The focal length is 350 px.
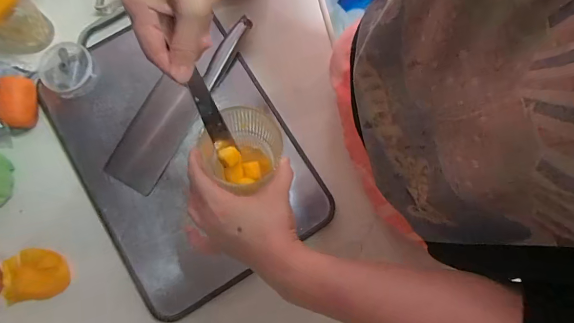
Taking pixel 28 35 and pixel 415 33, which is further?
pixel 28 35

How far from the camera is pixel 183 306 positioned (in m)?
0.469

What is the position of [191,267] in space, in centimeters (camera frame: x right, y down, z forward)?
(-13.5, 15.0, 48.6)

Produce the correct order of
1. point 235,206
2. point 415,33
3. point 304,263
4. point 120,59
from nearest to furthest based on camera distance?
point 415,33 < point 304,263 < point 235,206 < point 120,59

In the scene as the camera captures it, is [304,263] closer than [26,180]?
Yes

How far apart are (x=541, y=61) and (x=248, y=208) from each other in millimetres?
249

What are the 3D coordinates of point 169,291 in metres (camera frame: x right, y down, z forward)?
(-0.161, 0.178, 0.472)

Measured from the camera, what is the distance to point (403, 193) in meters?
0.354

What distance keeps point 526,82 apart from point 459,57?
0.178ft

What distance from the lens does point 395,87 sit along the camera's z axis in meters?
0.320

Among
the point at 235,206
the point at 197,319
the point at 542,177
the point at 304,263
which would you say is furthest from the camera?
the point at 197,319

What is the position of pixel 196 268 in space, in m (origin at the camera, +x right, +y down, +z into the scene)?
(-0.128, 0.151, 0.487)

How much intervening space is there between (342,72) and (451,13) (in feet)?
0.709

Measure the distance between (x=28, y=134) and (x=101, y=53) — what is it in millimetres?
174

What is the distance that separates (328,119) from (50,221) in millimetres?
453

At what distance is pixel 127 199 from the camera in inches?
19.76

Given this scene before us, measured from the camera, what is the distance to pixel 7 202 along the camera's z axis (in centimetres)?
52.9

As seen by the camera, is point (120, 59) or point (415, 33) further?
point (120, 59)

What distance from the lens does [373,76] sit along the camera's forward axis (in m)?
0.344

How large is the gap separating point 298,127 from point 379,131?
189 millimetres

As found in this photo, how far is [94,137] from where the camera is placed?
52.5cm

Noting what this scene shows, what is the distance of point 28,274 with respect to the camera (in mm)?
489

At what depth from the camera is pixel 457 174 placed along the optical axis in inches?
10.36
